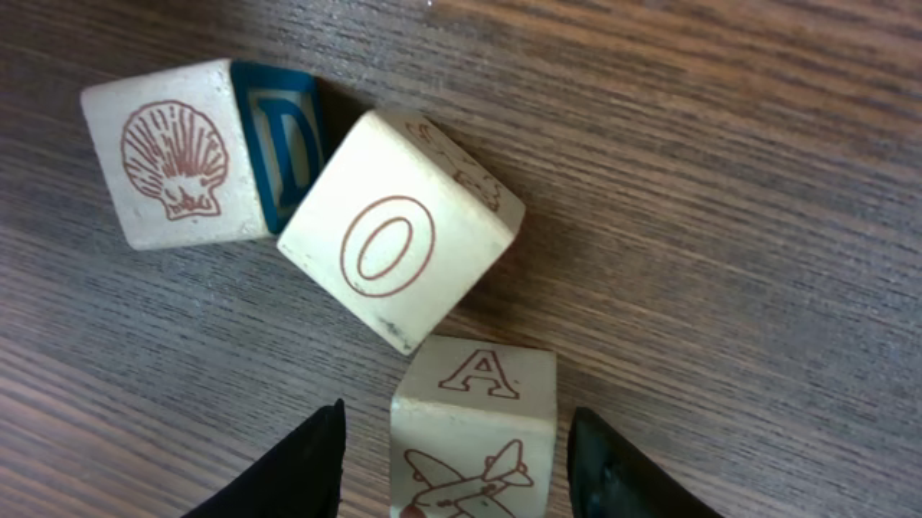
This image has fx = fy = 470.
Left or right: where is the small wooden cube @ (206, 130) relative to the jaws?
left
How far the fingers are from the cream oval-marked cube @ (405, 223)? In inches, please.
1.8 in
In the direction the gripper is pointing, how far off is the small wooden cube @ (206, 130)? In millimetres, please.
7 mm
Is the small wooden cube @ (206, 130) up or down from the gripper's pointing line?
up
